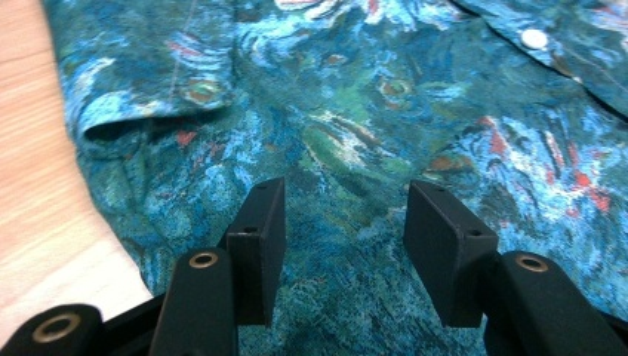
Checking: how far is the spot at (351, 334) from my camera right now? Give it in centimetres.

Around 9.3 centimetres.

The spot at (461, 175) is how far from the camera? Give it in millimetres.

Around 122 millimetres.

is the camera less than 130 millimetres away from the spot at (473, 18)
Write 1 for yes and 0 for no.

0

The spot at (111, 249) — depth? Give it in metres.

I'd say 0.101 metres.

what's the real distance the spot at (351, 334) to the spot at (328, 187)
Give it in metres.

About 0.048 metres, straight-line.

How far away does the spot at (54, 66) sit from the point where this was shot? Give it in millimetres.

Close to 134 millimetres.

